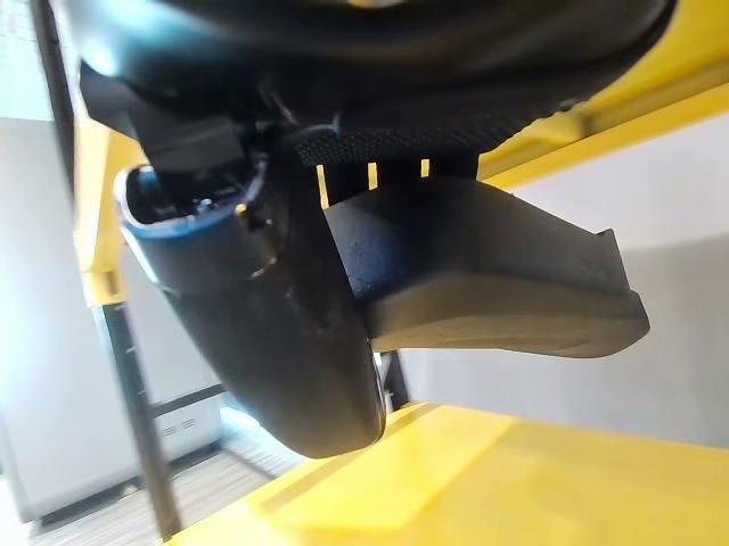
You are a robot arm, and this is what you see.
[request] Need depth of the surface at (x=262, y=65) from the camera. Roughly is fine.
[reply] 0.04 meters
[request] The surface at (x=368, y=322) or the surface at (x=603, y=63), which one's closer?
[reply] the surface at (x=603, y=63)
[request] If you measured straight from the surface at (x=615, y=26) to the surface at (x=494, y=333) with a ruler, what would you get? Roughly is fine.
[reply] 0.06 meters
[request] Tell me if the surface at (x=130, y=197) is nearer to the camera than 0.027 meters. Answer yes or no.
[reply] no
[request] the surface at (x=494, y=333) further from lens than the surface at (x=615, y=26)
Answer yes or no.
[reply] yes
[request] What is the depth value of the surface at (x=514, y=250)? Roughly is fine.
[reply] 0.08 meters
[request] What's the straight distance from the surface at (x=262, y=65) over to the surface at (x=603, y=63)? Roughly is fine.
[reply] 0.05 meters
